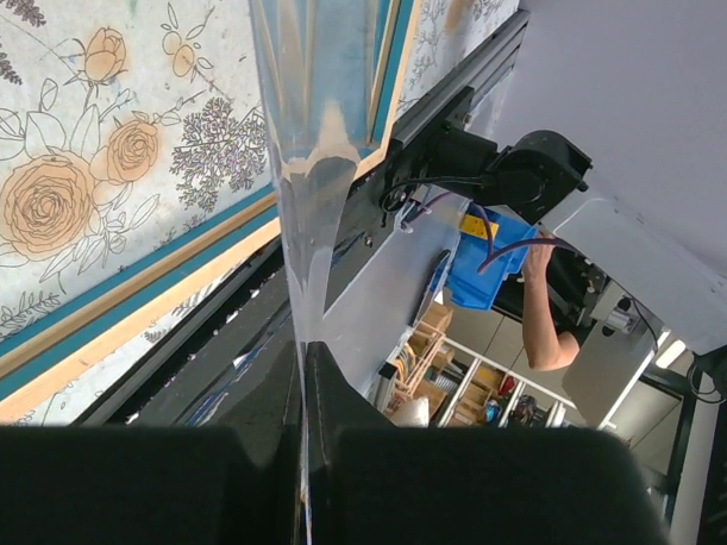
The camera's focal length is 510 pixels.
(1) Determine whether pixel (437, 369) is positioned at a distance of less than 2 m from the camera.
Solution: No.
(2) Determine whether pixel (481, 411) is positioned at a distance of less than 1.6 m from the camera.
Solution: No.
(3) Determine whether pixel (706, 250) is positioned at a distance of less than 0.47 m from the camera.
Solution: No.
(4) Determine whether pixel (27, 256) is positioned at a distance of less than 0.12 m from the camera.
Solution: No.
